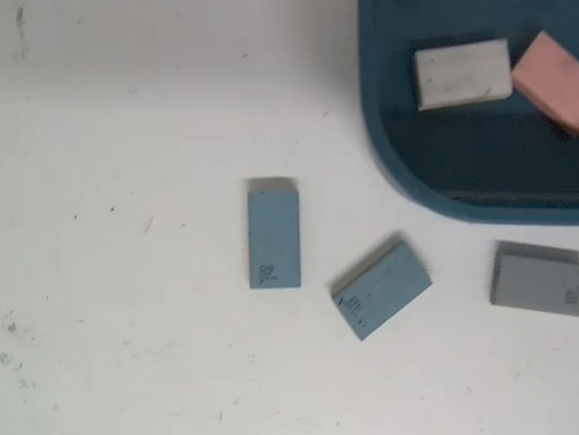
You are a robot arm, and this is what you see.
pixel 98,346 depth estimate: 274mm.
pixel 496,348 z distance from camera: 274mm.
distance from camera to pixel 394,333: 275mm.
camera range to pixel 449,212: 214mm.
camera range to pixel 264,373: 273mm.
